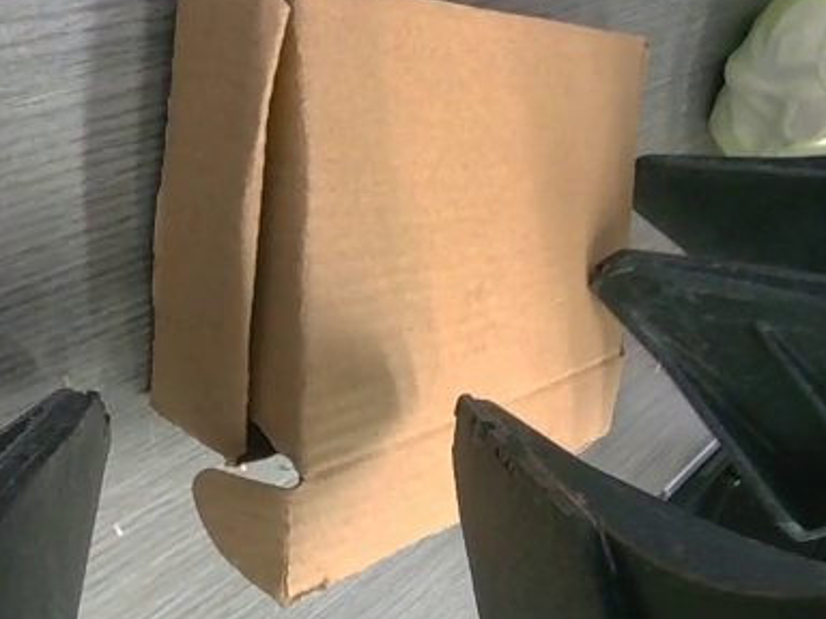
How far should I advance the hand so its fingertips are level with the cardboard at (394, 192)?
1 inch
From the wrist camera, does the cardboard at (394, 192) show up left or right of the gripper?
right
